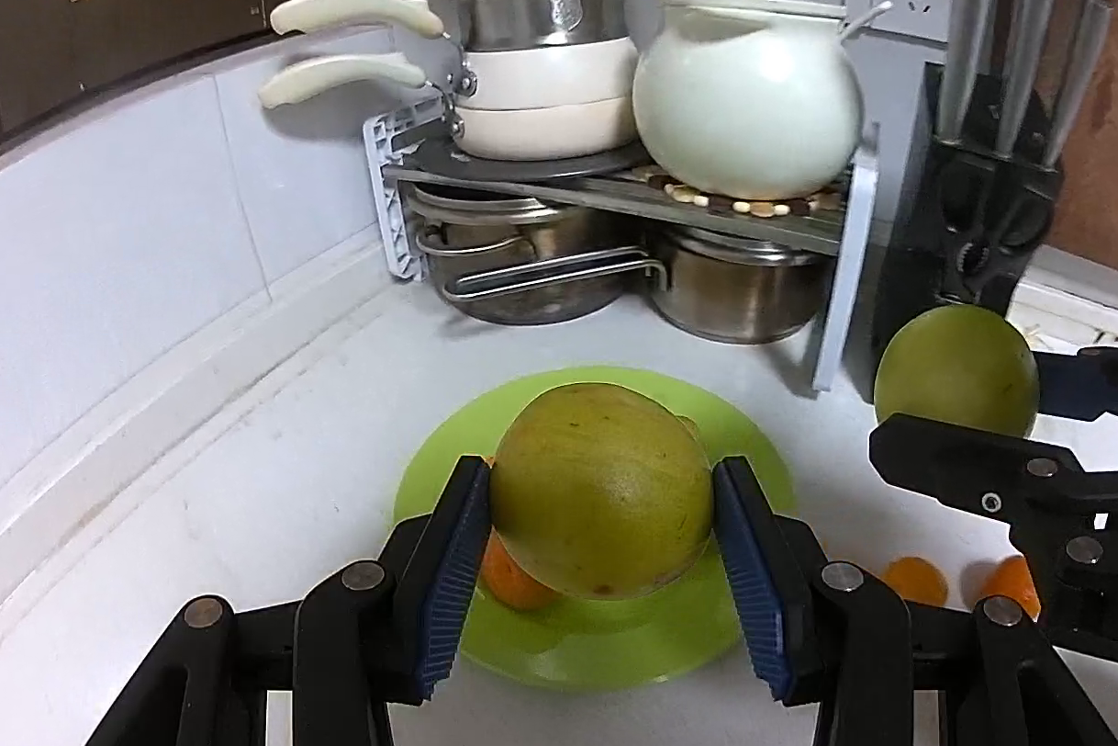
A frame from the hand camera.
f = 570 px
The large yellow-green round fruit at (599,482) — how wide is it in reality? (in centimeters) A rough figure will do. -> Roughly 4 centimetres.
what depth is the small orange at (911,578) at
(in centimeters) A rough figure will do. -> Roughly 23 centimetres.
